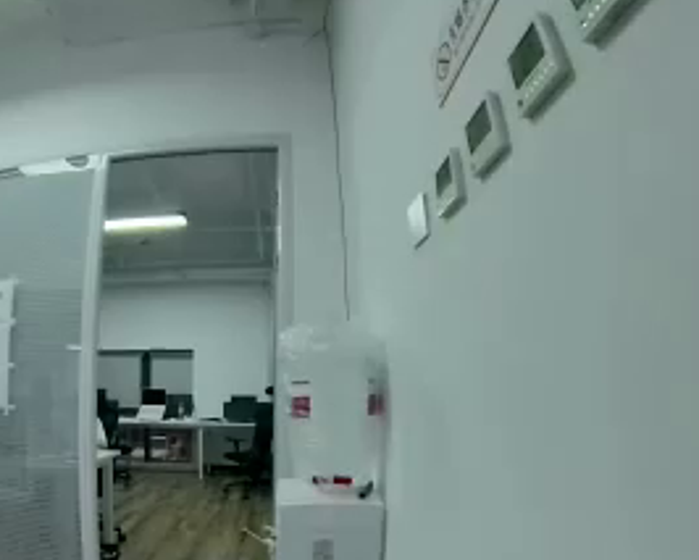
<question>How far is the surface at (253, 427) away from the surface at (53, 527) in meters?</question>
<answer>2.85 m.</answer>
<question>How far is the surface at (384, 558) away from the surface at (363, 387) in meters?</question>
<answer>0.46 m.</answer>
<question>How far is the surface at (618, 495) away from the surface at (140, 437) in meters?</question>
<answer>4.93 m.</answer>
<question>How far away from the viewer does the surface at (53, 527) sit in meters?</question>
<answer>1.29 m.</answer>
<question>The surface at (363, 387) and the surface at (140, 437): which of them is farther from the lens?</question>
<answer>The surface at (140, 437).</answer>
